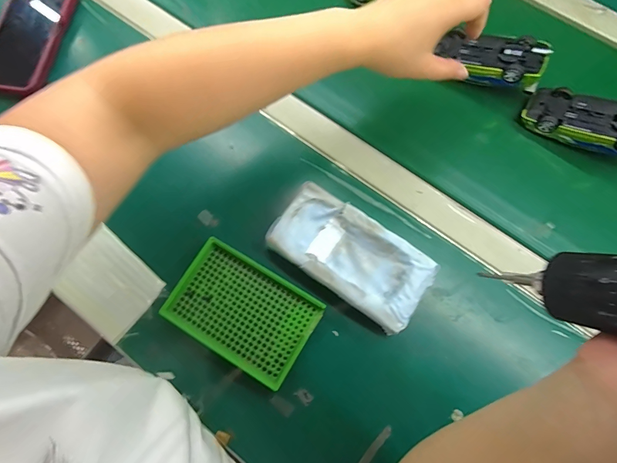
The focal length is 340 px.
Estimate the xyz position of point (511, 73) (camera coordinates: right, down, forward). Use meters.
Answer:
(0.225, -0.175, 0.381)

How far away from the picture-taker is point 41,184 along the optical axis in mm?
205

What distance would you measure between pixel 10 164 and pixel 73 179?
3.1 cm

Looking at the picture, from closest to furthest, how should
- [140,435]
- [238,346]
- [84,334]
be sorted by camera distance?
1. [140,435]
2. [238,346]
3. [84,334]

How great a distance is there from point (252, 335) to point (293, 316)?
0.045 meters

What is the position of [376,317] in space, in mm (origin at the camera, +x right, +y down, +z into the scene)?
(64, 82, 326)

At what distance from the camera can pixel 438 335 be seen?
0.345m

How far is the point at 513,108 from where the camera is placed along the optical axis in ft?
1.347

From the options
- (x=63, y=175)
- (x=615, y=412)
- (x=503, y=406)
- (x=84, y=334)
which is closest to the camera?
(x=615, y=412)

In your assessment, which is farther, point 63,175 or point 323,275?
point 323,275

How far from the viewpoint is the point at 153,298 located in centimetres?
36.3

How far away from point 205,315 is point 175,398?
7.7cm

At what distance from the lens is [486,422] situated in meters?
0.192

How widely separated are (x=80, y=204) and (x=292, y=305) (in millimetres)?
202

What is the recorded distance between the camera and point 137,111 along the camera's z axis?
257 mm

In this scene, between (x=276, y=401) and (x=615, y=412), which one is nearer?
(x=615, y=412)

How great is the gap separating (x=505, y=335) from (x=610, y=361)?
22.0 centimetres

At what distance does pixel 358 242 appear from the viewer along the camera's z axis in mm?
356

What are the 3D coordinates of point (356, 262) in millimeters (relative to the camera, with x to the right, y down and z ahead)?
(49, 33, 354)

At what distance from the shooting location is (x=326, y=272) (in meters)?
0.337

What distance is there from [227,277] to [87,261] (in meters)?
0.143

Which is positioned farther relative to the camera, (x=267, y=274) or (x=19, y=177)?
(x=267, y=274)

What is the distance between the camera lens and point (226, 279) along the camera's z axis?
1.162 feet
